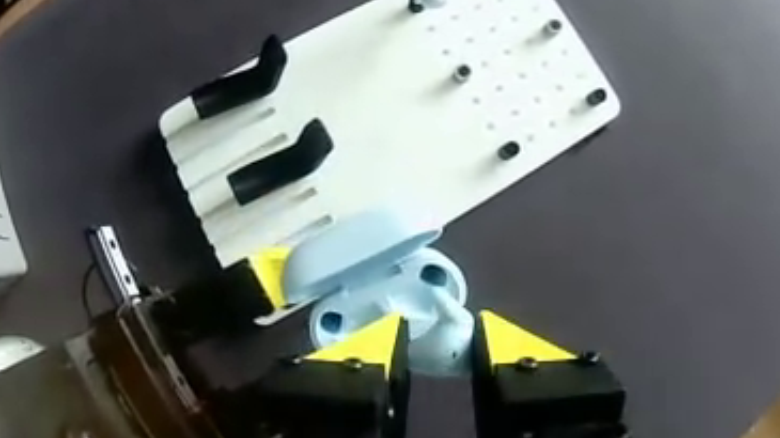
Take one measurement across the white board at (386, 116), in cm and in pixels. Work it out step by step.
Real span ~ 15.8 cm
Edges: (337, 17), (441, 226)
Span in the image = sqrt((441 - 337)**2 + (226 - 17)**2) = 233 px
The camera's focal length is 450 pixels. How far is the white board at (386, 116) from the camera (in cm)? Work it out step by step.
Distance from the camera = focal length * real span / span in the image = 450 * 15.8 / 233 = 30.5 cm
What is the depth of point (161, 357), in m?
0.131
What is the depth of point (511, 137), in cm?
30.3
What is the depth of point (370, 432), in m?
0.067
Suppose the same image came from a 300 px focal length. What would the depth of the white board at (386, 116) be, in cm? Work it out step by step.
Distance from the camera = focal length * real span / span in the image = 300 * 15.8 / 233 = 20.3 cm
